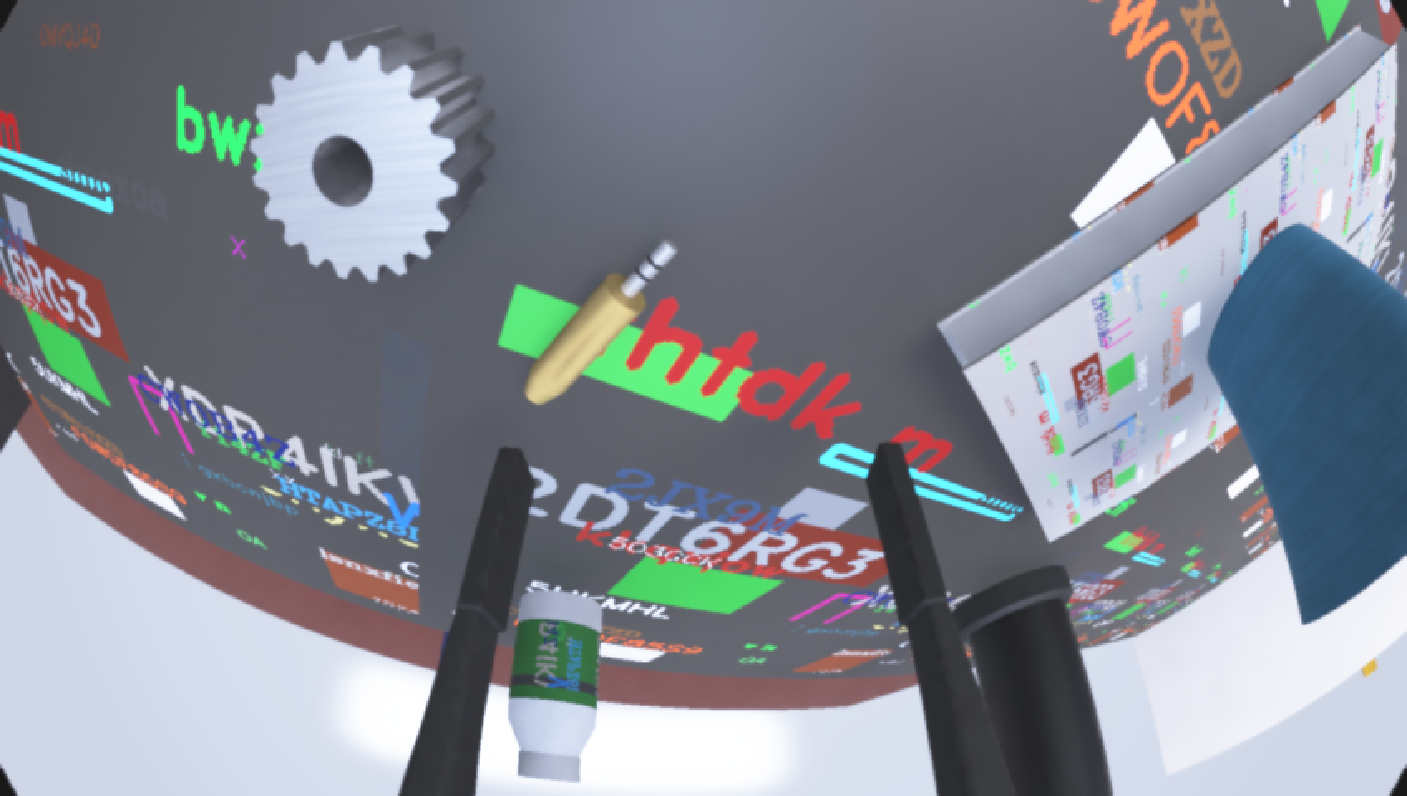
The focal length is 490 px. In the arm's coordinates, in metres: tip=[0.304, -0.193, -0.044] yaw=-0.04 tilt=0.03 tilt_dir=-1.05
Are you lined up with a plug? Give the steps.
Plug: pixel (593, 327)
Going straight down, the gripper lands at: (697, 383)
Error right in the picture ~ -0.020 m
Error up in the picture ~ 0.027 m
Picture right, in the arm's axes = (cos(yaw), sin(yaw)) = (cos(-0.04), sin(-0.04)) = (0.999, -0.040)
Picture up, in the arm's axes = (-sin(yaw), cos(yaw)) = (0.040, 0.999)
Move = error right * picture right + error up * picture up = -0.020 * (0.999, -0.040) + 0.027 * (0.040, 0.999) = (-0.019, 0.028) m
Goal = tip + move = (0.304, -0.193) + (-0.019, 0.028) = (0.285, -0.165) m
Distance to move = sqrt((-0.019)**2 + 0.028**2) = 0.034 m
Lined up (within 0.02 m)? 0.034 >= 0.02, so no
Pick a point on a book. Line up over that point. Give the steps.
Book: pixel (1160, 284)
Going straight down, the gripper lands at: (697, 383)
Error right in the picture ~ 0.108 m
Error up in the picture ~ 0.047 m
Picture right, in the arm's axes = (cos(yaw), sin(yaw)) = (cos(-0.04), sin(-0.04)) = (0.999, -0.040)
Picture up, in the arm's axes = (-sin(yaw), cos(yaw)) = (0.040, 0.999)
Move = error right * picture right + error up * picture up = 0.108 * (0.999, -0.040) + 0.047 * (0.040, 0.999) = (0.110, 0.043) m
Goal = tip + move = (0.304, -0.193) + (0.110, 0.043) = (0.414, -0.150) m
Distance to move = sqrt(0.110**2 + 0.043**2) = 0.118 m
Lined up to begin with (within 0.02 m)? 0.118 >= 0.02, so no
